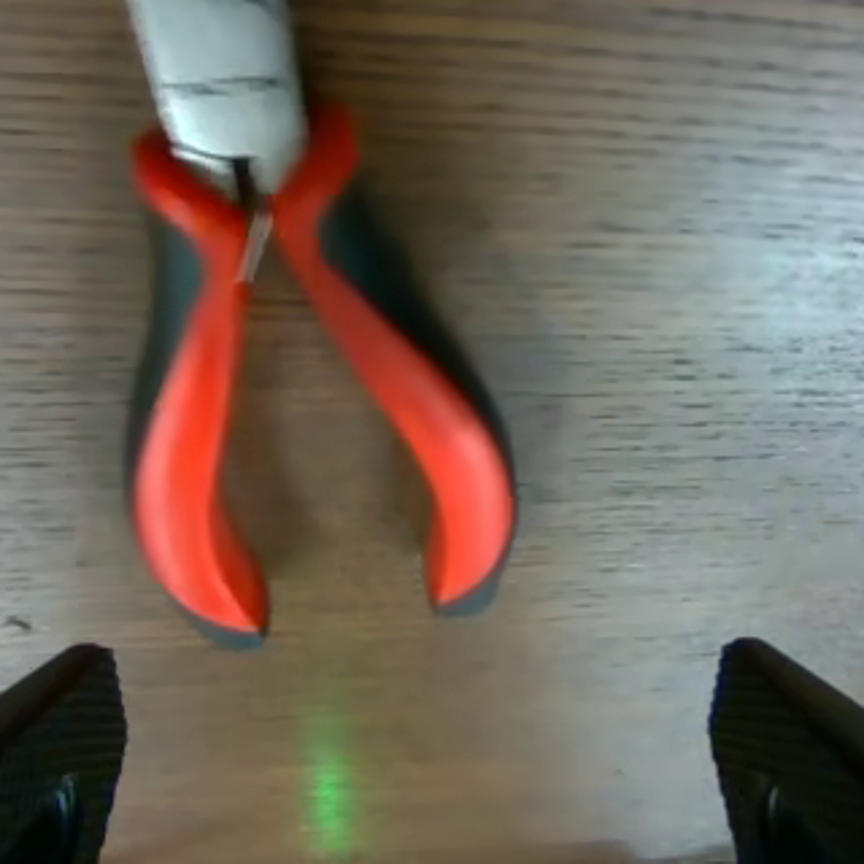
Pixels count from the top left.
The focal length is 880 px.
How should I move, left or right, to get my gripper in line with the red pliers at <195, 406>? Answer: The answer is left.
Can you tell how far the red pliers at <195, 406> is from the camera? I need it in cm. Answer: Maybe 9.9 cm.
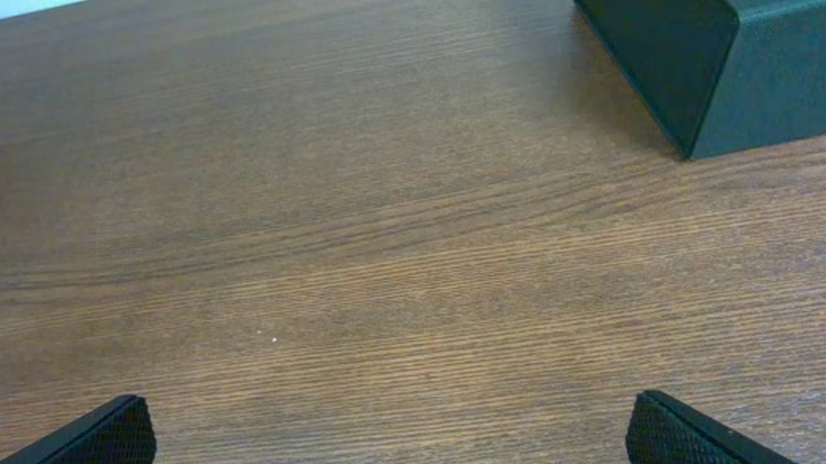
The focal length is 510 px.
How should I move, left or right, to get my gripper in line with the container at <739, 38>? Answer: The answer is right.
Can you tell how far the container at <739, 38> is from the camera? I need it in cm. Answer: Maybe 21.4 cm.
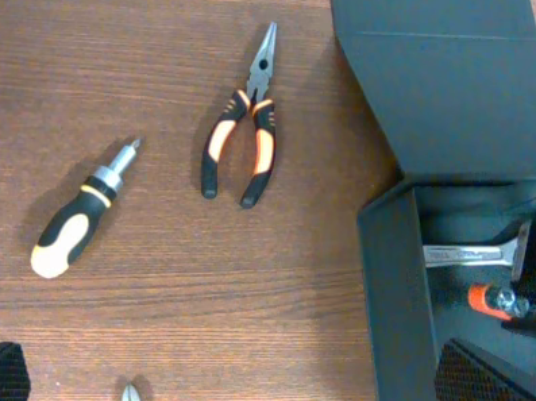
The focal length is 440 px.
How should I move, left or right, to get my gripper in line with the black-and-yellow screwdriver at <78, 212>? Answer: The answer is left.
Can you tell how far the long-nose pliers at <265, 138> is from the camera? I need it in cm. Answer: Maybe 33.7 cm.
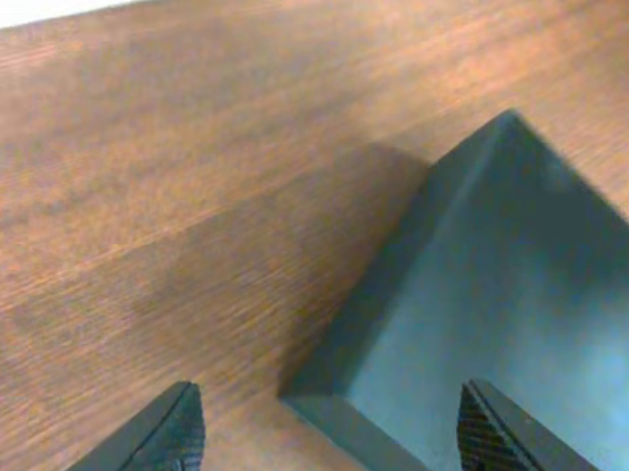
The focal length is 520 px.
How should I move, left or right, to get my gripper in line with the container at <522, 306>? Answer: The answer is right.
Can you tell how far the container is from the camera? I need it in cm. Answer: Maybe 26.0 cm.
